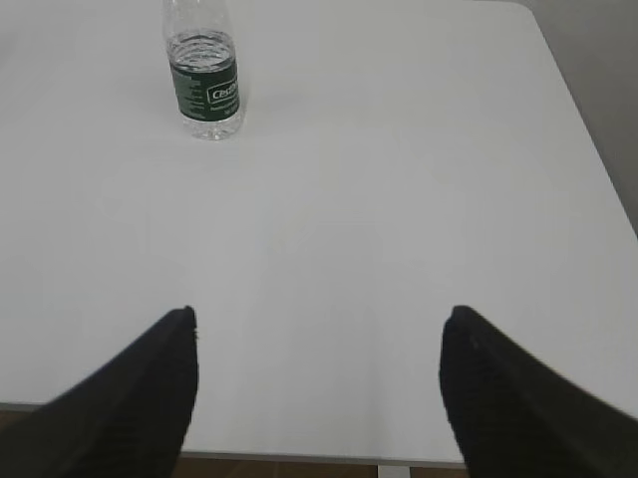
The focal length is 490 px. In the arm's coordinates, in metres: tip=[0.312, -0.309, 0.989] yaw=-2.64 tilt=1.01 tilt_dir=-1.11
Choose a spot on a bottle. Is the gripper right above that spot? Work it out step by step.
Bottle: at (204, 73)
Spot straight below the gripper: (293, 458)
Offset right in the picture ≈ -0.081 m
Offset up in the picture ≈ 0.300 m
Picture right, in the arm's axes = (cos(yaw), sin(yaw)) = (cos(-2.64), sin(-2.64)) = (-0.877, -0.481)
Picture up, in the arm's axes = (-sin(yaw), cos(yaw)) = (0.481, -0.877)
Move = offset right × picture right + offset up × picture up = -0.081 × (-0.877, -0.481) + 0.300 × (0.481, -0.877) = (0.215, -0.224) m
New position = tip + move = (0.312, -0.309) + (0.215, -0.224) = (0.527, -0.533) m
Length of the move = √(0.215² + (-0.224)²) = 0.310 m
Lined up (within 0.02 m)? 0.310 ≥ 0.02, so no
